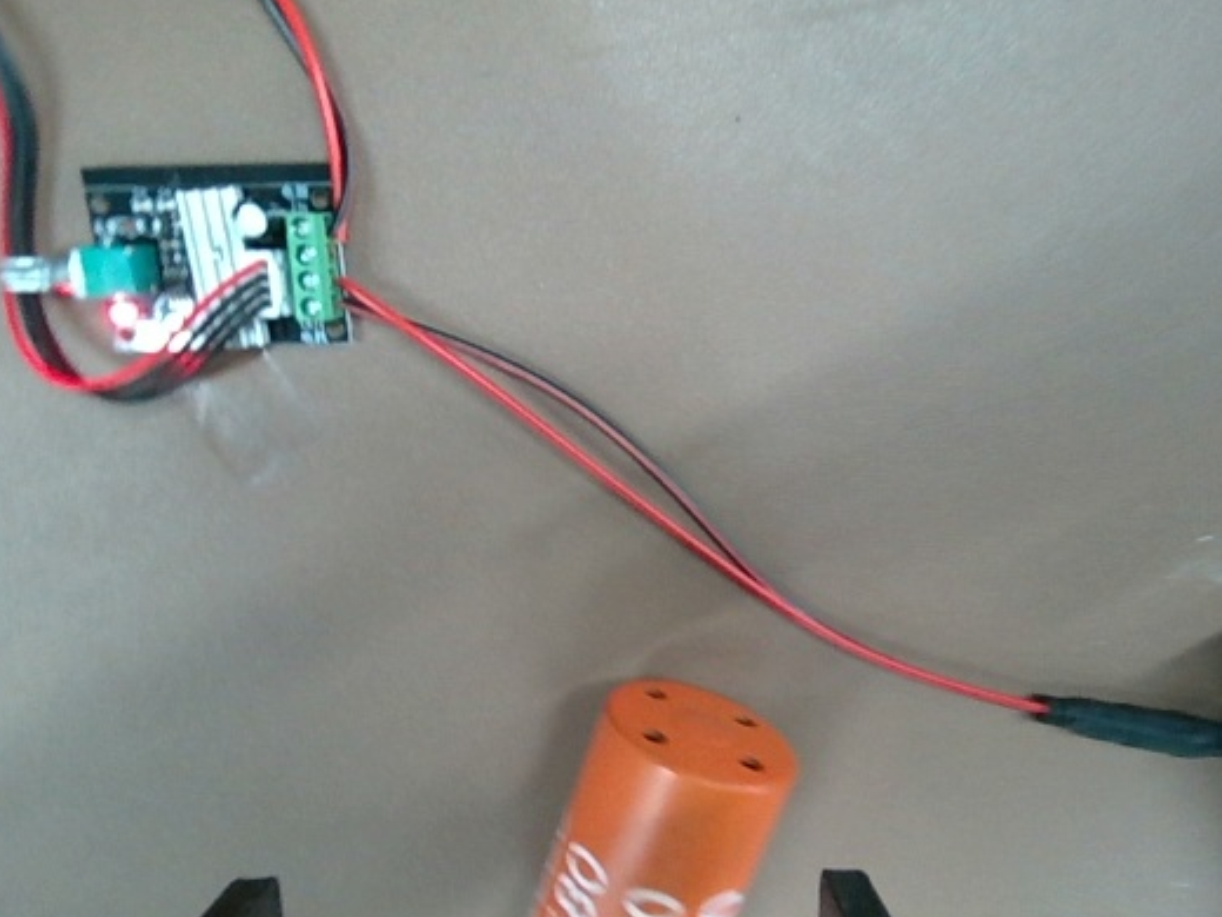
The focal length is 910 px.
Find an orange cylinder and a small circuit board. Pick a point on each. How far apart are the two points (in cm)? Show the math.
Orange cylinder: at (687, 777), depth ≈ 18.7 cm
Small circuit board: at (175, 229), depth ≈ 17.7 cm
Gap across the image ≈ 14.9 cm
Depth gap = 18.7 - 17.7 = 1.0 cm
Total distance = √(gap across the image² + depth gap²) = √(14.9² + 1.0²) = 14.9 cm
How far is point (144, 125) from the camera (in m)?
0.18
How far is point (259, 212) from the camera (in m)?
0.18
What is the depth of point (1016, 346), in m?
0.20
